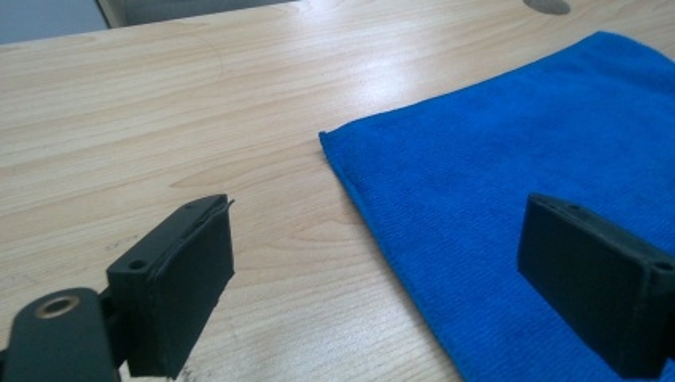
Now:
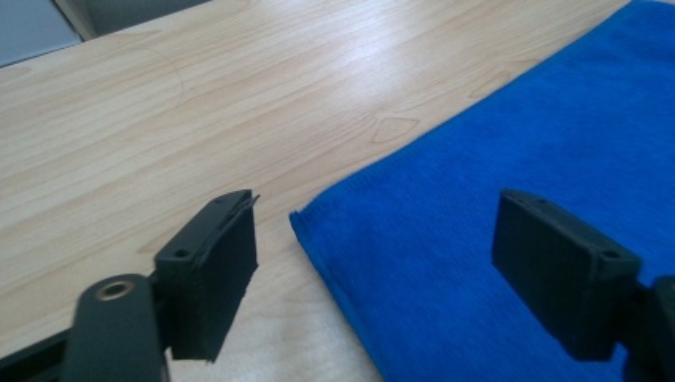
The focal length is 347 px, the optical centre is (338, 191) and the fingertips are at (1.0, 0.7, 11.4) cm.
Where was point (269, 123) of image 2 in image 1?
[293, 105]
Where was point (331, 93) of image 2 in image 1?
[348, 90]
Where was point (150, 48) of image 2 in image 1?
[199, 36]
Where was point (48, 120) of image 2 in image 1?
[106, 78]
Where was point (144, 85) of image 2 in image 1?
[190, 63]
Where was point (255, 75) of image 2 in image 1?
[285, 68]
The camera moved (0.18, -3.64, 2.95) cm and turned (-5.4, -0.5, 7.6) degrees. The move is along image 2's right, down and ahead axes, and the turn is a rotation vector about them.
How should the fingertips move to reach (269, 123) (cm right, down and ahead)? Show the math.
Match in image 1: (293, 105)
Lens distortion: small
Corrected for the turn = (293, 105) rotated by (5.4, 0.5, -7.6) degrees = (281, 76)
Parallax in y = 76 - 123 = -47 px
Pixels from centre = 76 - 191 = -115 px
Depth = (focal length * move down - pixels from centre * move ahead) / parallax = (347 * (-3.64) - (-115) * 2.95) / (-47) = (-1263.08 - (-339.25)) / (-47) = -923.83 / (-47) = 19.7 cm
Right of the camera = (x - centre x) * depth / focal length = (269 - 338) * 19.7 / 347 = -3.9 cm
Down from the camera = (y - centre y) * depth / focal length = (123 - 191) * 19.7 / 347 = -3.9 cm
From the fingertips = (right, down, depth) - fingertips = (-3.9, -3.9, 19.7) - (1.0, 0.7, 11.4) = (-4.9, -4.6, 8.3) cm
Between the fingers? no
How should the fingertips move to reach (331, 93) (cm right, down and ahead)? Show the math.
Match in image 1: (348, 90)
Lens distortion: small
Corrected for the turn = (348, 90) rotated by (5.4, 0.5, -7.6) degrees = (335, 53)
Parallax in y = 53 - 93 = -40 px
Pixels from centre = 53 - 191 = -138 px
Depth = (focal length * move down - pixels from centre * move ahead) / parallax = (347 * (-3.64) - (-138) * 2.95) / (-40) = (-1263.08 - (-407.1)) / (-40) = -855.98 / (-40) = 21.4 cm
Right of the camera = (x - centre x) * depth / focal length = (331 - 338) * 21.4 / 347 = -0.4 cm
Down from the camera = (y - centre y) * depth / focal length = (93 - 191) * 21.4 / 347 = -6.0 cm
From the fingertips = (right, down, depth) - fingertips = (-0.4, -6.0, 21.4) - (1.0, 0.7, 11.4) = (-1.4, -6.7, 10.0) cm
Between the fingers? no
